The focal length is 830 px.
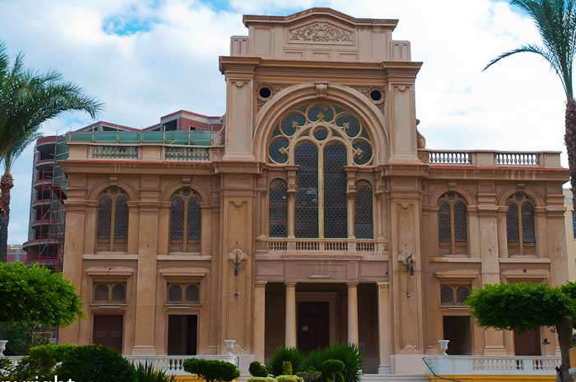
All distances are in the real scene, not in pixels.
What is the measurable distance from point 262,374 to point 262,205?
11195mm

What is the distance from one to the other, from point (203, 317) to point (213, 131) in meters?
29.1

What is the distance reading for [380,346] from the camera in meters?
33.3

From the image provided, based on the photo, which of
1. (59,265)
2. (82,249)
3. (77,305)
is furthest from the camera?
(59,265)

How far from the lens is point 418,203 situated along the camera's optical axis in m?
34.4

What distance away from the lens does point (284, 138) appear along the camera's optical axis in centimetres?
3564

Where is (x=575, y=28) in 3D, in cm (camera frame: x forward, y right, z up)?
(2247, 787, 444)

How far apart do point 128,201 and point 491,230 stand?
1550 centimetres

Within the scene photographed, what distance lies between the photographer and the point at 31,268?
2114cm

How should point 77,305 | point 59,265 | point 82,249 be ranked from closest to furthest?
point 77,305 → point 82,249 → point 59,265

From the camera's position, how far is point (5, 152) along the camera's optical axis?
24.5 m

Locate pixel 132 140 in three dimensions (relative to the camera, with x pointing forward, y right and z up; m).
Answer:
(55.37, -10.38, 3.37)

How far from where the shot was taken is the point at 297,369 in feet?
83.6

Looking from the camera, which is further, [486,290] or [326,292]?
[326,292]

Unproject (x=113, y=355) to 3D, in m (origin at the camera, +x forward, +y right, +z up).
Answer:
(14.19, -2.96, -2.79)

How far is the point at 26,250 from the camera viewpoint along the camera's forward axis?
6946 cm

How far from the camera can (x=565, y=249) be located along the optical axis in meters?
35.4

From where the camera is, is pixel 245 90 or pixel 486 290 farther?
pixel 245 90

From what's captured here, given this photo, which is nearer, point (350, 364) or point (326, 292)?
point (350, 364)

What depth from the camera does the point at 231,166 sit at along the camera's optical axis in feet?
112

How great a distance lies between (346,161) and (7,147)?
50.5ft

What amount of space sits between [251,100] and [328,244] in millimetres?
6904

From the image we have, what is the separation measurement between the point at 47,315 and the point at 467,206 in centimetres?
2028
